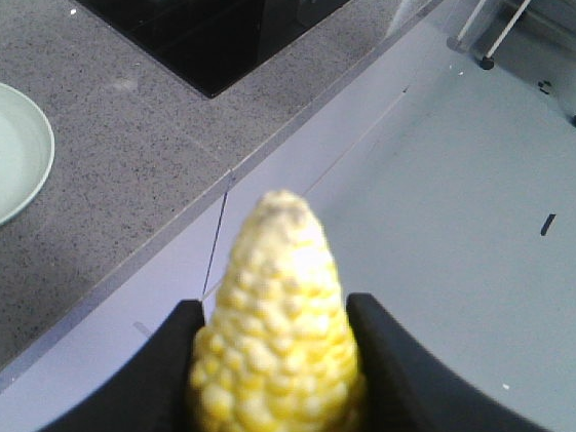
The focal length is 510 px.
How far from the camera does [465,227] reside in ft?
5.415

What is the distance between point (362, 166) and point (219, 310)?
5.002ft

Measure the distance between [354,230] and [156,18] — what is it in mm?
1026

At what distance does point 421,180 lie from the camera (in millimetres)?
1718

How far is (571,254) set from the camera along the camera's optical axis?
1687mm

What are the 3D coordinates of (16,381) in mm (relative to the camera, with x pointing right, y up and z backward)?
(-235, -143, -439)

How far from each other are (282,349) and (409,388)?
0.073ft

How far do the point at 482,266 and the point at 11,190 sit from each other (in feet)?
4.652

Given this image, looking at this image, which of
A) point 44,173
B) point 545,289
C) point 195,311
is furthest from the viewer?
point 545,289

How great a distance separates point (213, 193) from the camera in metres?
0.538

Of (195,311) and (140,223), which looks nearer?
(195,311)

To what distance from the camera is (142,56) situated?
0.597 m

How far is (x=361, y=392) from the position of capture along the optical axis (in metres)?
0.097

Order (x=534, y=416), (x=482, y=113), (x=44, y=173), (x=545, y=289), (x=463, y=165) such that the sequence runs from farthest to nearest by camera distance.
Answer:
(x=482, y=113), (x=463, y=165), (x=545, y=289), (x=534, y=416), (x=44, y=173)

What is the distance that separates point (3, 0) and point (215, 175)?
350 millimetres

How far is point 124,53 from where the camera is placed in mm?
593

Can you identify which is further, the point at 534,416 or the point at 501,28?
the point at 501,28

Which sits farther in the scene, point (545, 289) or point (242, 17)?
point (545, 289)

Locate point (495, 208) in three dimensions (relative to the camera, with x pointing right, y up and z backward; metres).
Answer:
(0.695, 0.025, -1.724)

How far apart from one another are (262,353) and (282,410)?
0.033 feet

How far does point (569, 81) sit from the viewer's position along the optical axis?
2208 millimetres

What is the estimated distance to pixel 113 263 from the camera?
454mm

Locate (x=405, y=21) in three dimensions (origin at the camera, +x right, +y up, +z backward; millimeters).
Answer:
(176, 295, -764)
